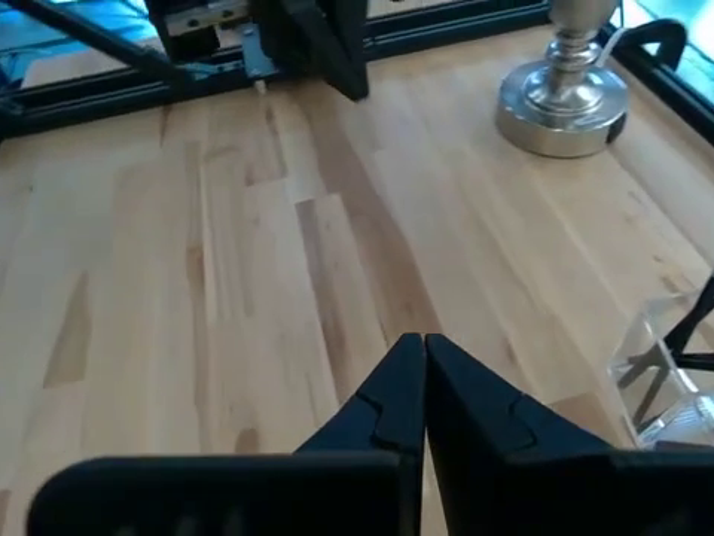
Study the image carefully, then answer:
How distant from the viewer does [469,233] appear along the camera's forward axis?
415 millimetres

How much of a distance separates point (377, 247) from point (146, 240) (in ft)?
0.71

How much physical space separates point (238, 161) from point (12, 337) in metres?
0.25

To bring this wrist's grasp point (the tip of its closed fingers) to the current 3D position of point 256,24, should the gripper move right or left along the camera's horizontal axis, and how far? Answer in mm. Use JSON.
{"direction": "left", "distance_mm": 77}

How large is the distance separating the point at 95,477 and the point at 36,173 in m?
0.61

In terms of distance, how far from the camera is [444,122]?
1.688 feet

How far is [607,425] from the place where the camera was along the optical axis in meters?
0.30

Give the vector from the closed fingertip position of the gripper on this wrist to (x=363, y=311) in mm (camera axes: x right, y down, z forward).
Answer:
(-11, 16, 271)

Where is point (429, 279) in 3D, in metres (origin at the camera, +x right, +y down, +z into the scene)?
(0.059, 0.009, 0.391)

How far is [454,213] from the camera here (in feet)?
1.42

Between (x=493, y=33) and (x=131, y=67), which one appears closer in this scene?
(x=131, y=67)

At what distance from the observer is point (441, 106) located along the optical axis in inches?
20.93

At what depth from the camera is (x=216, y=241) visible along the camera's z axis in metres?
0.44

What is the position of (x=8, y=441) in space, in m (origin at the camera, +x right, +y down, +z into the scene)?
(-0.243, 0.121, 0.348)

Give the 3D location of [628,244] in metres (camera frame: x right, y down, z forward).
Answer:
(0.227, -0.019, 0.388)

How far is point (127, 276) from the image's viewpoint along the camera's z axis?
431 mm

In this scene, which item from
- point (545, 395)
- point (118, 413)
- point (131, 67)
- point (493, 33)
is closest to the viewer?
point (545, 395)

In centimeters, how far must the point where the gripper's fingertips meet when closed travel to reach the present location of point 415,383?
3.1

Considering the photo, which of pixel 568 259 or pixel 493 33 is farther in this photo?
pixel 493 33

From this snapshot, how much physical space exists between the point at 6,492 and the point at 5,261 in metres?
0.22

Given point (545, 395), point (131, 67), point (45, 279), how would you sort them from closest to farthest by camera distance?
1. point (545, 395)
2. point (45, 279)
3. point (131, 67)

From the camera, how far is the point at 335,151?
0.51 metres

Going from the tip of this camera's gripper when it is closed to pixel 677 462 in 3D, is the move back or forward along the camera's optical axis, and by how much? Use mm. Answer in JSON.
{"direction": "back", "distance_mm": 75}

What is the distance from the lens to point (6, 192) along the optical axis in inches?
20.56

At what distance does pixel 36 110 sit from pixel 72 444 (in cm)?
43.0

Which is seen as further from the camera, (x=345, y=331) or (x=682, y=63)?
(x=682, y=63)

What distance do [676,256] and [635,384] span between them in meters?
0.13
